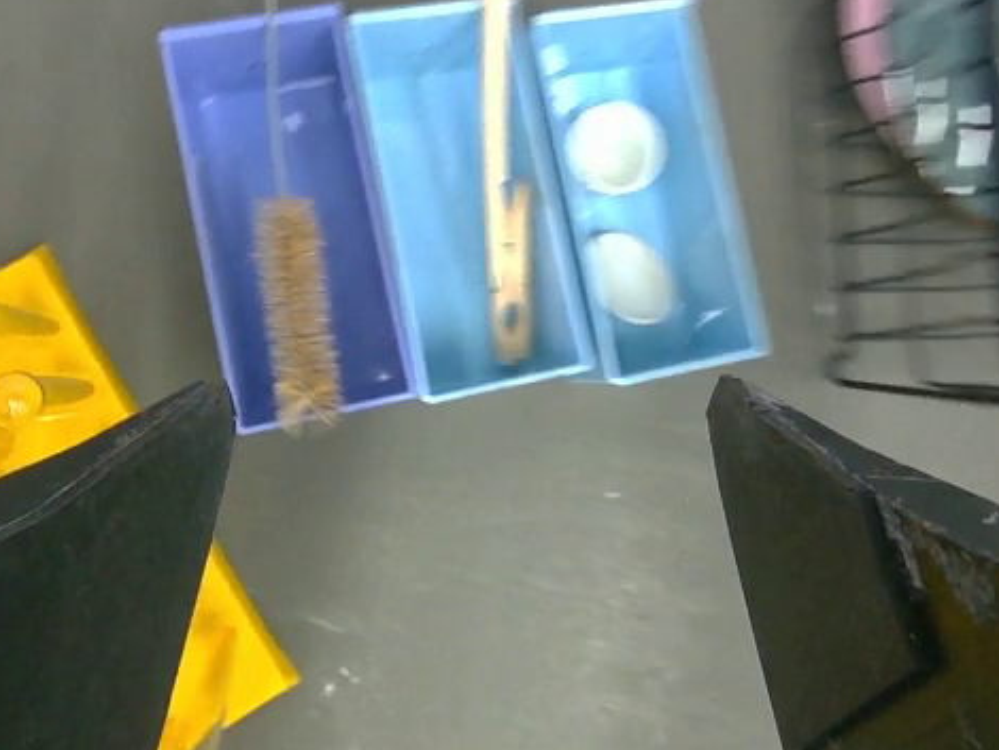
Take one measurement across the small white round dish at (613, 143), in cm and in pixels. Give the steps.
Physical size ≈ 4.7 cm
Edge pixels: (616, 100), (616, 194)
Apparent size = 194 − 100 = 94 px
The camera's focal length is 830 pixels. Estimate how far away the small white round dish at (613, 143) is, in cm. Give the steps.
Depth = focal length × physical size ÷ apparent size = 830 × 4.7 ÷ 94 = 41.5 cm
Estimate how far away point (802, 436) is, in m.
0.111
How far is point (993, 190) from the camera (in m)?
0.319
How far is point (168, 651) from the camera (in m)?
0.120
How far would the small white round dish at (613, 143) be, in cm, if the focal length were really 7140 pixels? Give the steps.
Depth = focal length × physical size ÷ apparent size = 7140 × 4.7 ÷ 94 = 357.0 cm
